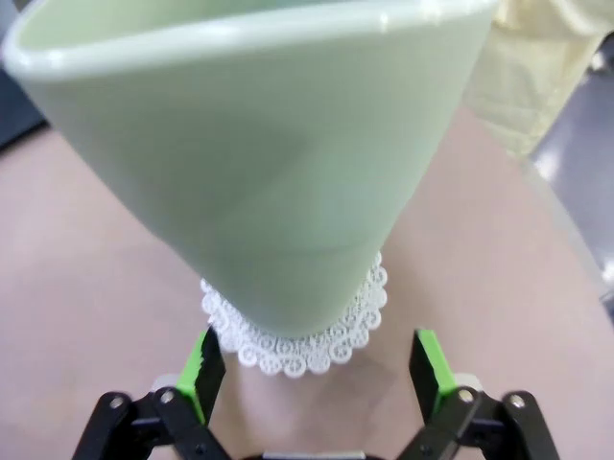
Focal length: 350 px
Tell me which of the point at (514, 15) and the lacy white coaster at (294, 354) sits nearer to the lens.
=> In this photo, of the point at (514, 15) and the lacy white coaster at (294, 354), the one closer to the camera is the lacy white coaster at (294, 354).
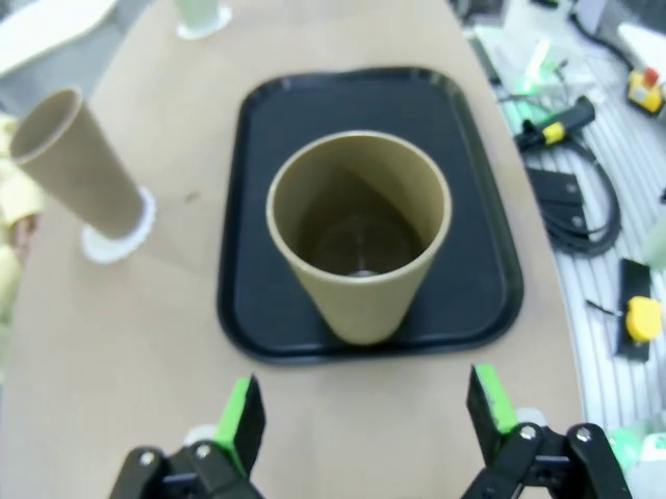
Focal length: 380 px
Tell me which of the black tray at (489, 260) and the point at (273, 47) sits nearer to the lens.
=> In this photo, of the black tray at (489, 260) and the point at (273, 47), the one closer to the camera is the black tray at (489, 260).
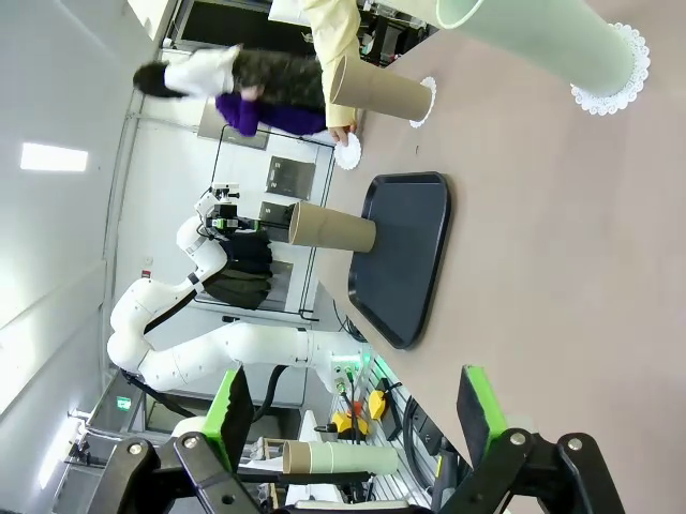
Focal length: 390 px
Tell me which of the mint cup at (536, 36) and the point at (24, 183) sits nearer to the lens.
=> In this photo, of the mint cup at (536, 36) and the point at (24, 183), the one closer to the camera is the mint cup at (536, 36).
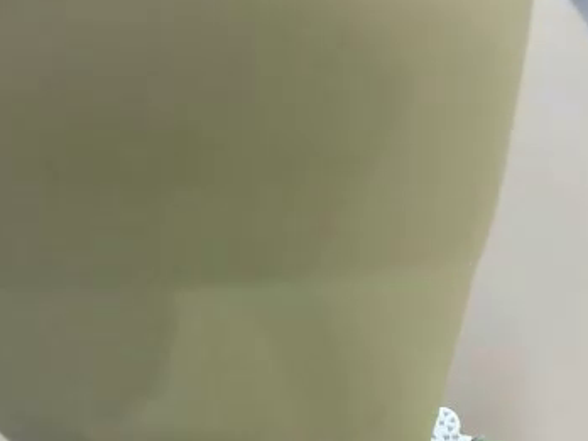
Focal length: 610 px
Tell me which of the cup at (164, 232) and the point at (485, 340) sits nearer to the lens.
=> In this photo, of the cup at (164, 232) and the point at (485, 340), the one closer to the camera is the cup at (164, 232).
